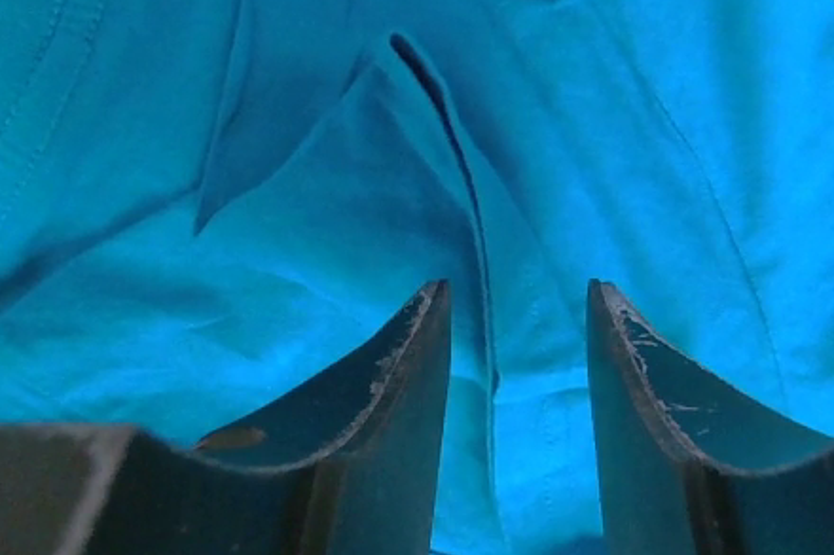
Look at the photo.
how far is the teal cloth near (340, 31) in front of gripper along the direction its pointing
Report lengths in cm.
about 4.8 cm
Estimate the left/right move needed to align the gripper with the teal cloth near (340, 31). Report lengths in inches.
1.4 in left
